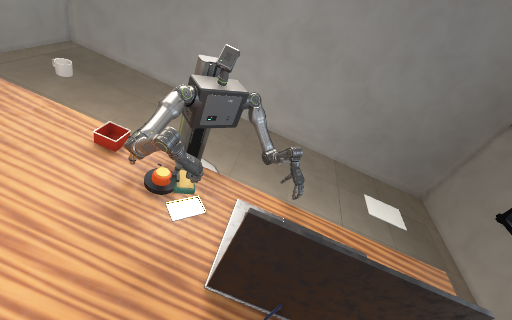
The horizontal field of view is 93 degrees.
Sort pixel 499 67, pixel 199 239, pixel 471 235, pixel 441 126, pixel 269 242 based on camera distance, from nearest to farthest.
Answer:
pixel 269 242, pixel 199 239, pixel 499 67, pixel 471 235, pixel 441 126

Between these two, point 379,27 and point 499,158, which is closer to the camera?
point 379,27

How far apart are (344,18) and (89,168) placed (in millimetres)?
2967

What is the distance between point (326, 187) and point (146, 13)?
330.7 centimetres

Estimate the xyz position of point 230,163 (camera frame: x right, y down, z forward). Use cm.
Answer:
(-30.0, 4.1, 283.8)

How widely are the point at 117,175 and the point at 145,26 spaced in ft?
9.465

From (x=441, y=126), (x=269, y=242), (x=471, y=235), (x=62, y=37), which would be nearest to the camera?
(x=269, y=242)

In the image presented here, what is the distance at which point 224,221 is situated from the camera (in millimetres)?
1284

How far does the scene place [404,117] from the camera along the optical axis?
3.280m

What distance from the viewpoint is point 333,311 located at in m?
0.910

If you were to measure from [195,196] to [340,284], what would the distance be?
82.4cm

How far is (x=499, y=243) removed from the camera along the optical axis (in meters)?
2.643

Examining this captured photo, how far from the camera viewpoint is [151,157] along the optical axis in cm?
143.4

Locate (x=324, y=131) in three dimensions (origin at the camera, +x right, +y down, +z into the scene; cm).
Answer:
(102.6, -42.7, 361.8)

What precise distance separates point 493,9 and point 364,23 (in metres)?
1.245

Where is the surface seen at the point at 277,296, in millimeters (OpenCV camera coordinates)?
(83, 525, 929)

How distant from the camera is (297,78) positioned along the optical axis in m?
3.270

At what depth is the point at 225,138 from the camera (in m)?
3.183

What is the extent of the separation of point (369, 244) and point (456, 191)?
2785 mm

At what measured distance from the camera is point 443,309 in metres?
0.774

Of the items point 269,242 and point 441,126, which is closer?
point 269,242

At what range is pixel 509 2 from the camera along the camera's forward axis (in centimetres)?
245.4

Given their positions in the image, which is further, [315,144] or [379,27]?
[315,144]
